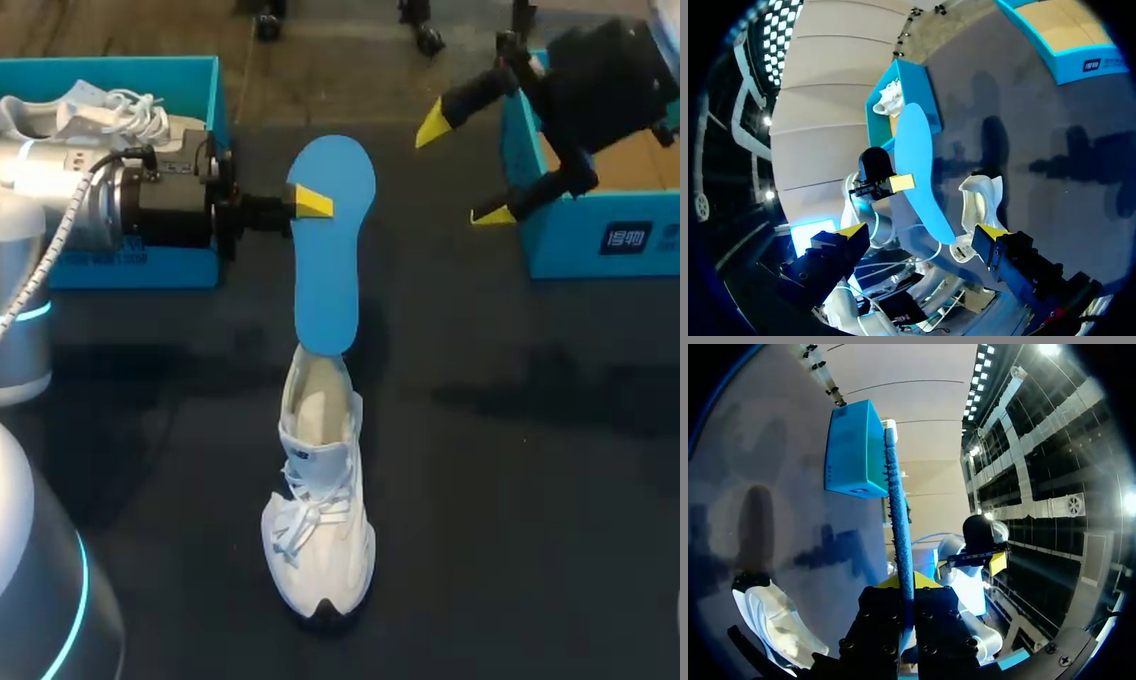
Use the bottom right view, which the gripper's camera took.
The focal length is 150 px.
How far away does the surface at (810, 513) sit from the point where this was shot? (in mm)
310 millimeters
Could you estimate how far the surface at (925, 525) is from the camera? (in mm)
2435 millimeters
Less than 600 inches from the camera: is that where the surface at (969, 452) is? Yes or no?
yes
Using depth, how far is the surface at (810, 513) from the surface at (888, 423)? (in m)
2.226 meters
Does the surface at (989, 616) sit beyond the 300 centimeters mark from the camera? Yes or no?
yes
